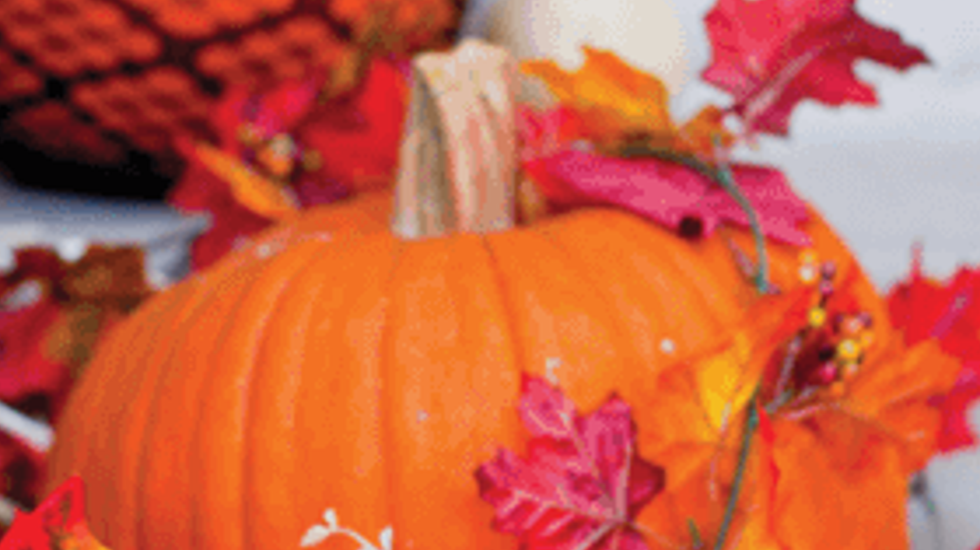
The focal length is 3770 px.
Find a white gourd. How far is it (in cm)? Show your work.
Location: (593, 19)
Opposite edges: (495, 1), (687, 36)
Apparent span = √((687 − 495)² + (36 − 1)²) = 195 px
True span ≈ 7.7 cm
Depth = focal length × true span ÷ apparent span = 3770 × 7.7 ÷ 195 = 148.9 cm
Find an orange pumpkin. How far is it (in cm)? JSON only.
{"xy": [404, 446], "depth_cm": 115.1}
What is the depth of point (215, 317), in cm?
119.2
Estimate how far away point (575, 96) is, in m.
1.21
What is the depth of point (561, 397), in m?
1.14
